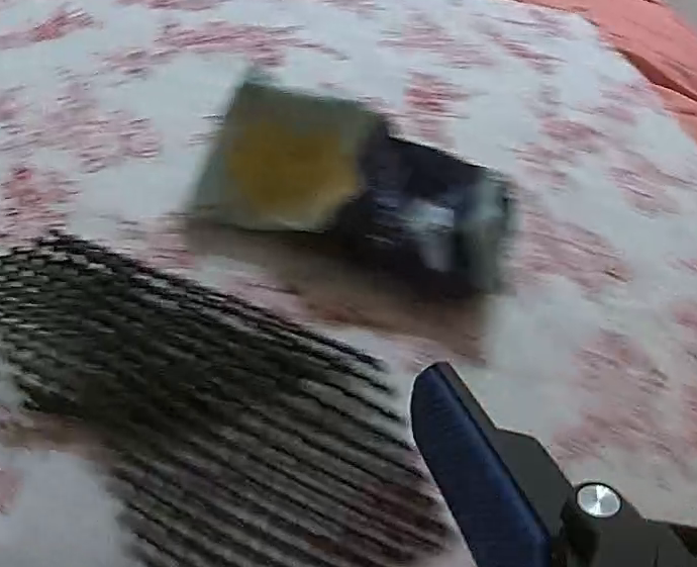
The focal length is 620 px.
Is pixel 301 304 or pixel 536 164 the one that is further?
pixel 536 164

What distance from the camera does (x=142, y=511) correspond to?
5.47 inches

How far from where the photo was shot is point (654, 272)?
0.806ft

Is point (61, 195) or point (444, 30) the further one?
point (444, 30)

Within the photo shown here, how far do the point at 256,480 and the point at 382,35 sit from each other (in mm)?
248

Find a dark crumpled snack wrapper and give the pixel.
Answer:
(358, 189)

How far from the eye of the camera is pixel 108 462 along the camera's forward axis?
0.144 metres

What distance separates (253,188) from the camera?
18.6 centimetres

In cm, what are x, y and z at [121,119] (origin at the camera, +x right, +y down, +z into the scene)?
(-8.8, -6.4, 22.5)

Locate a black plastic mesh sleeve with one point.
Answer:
(197, 376)

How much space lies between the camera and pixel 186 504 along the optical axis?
5.64 inches

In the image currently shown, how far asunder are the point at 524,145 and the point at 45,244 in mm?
211

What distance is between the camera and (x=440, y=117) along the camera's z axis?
0.905 feet

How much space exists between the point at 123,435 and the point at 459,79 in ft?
0.787

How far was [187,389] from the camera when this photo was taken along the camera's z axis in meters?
0.163

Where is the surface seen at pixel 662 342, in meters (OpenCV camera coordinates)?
(0.125, 0.025, 0.221)

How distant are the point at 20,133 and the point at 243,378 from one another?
0.132 m

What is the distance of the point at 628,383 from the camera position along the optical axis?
20.4 cm

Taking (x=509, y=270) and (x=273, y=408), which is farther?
(x=509, y=270)
